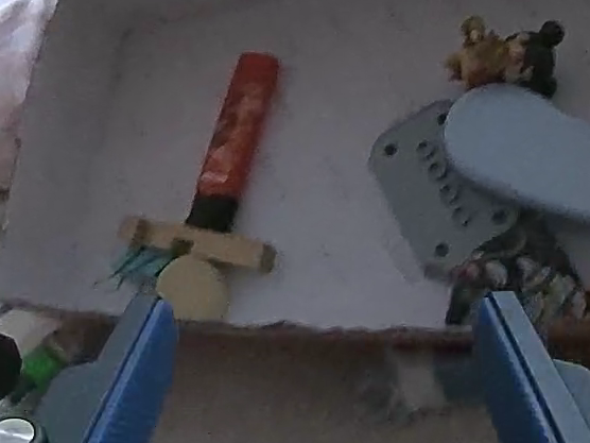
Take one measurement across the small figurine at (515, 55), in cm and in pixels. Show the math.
Actual size ≈ 3.5 cm
Edge pixels: (458, 48), (554, 60)
Size in pixels = √((554 - 458)² + (60 - 48)²) = 97 px
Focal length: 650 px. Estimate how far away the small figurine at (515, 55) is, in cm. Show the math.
Depth = focal length · actual size / size in pixels = 650 · 3.5 / 97 = 23.5 cm
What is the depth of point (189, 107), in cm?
30.6
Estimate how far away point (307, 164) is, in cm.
26.8
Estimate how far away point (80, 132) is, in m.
0.31
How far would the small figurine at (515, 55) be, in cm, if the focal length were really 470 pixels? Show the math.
Depth = focal length · actual size / size in pixels = 470 · 3.5 / 97 = 17.0 cm
